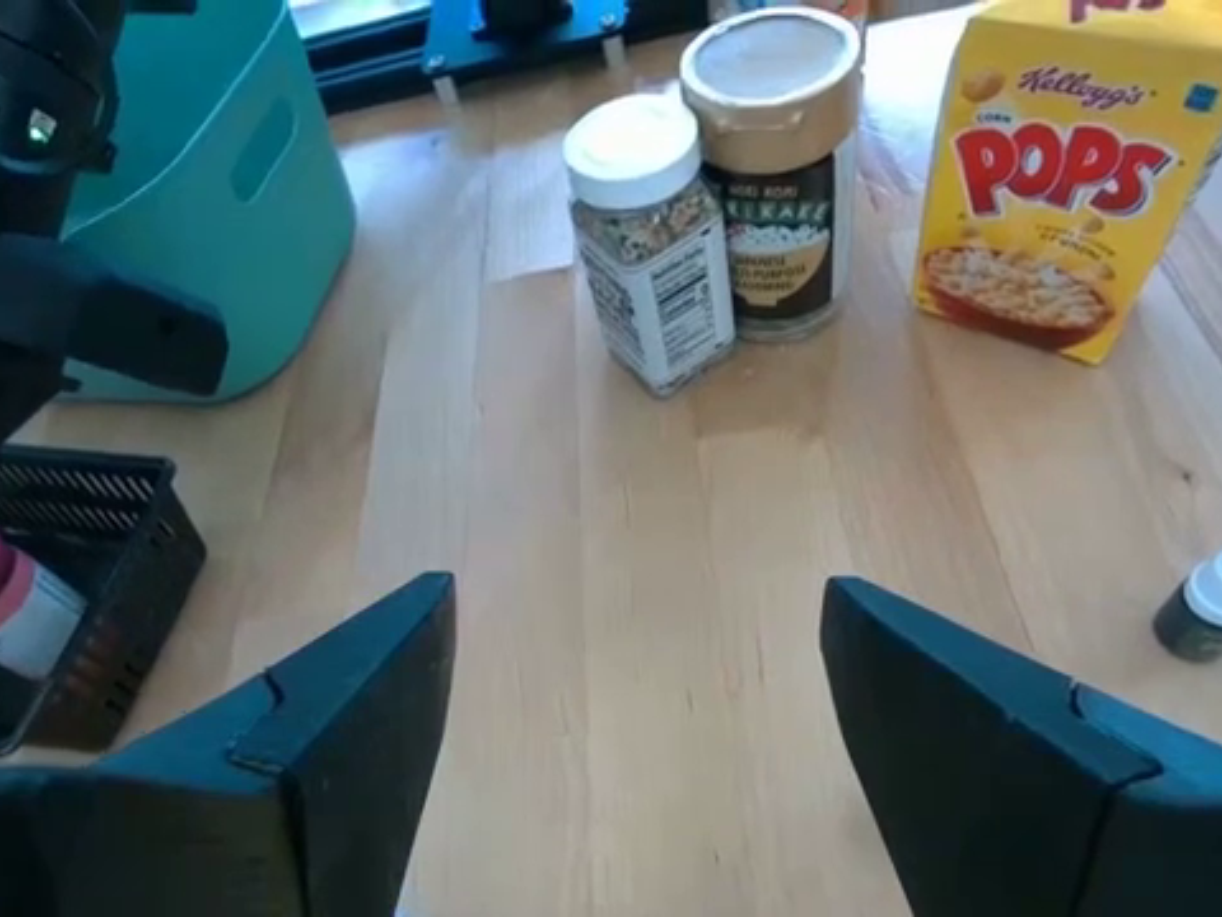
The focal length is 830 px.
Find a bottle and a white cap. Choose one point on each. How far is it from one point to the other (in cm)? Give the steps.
Bottle: pixel (1218, 607), depth ≈ 21.9 cm
White cap: pixel (635, 138), depth ≈ 26.9 cm
Difference across the image ≈ 21.0 cm
Depth difference = 26.9 - 21.9 = 5.0 cm
Straight-line distance = sqrt(difference across the image^2 + depth difference^2) = sqrt(21.0^2 + 5.0^2) = 21.6 cm
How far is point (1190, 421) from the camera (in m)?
0.283
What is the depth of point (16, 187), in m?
0.232
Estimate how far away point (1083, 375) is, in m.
0.303
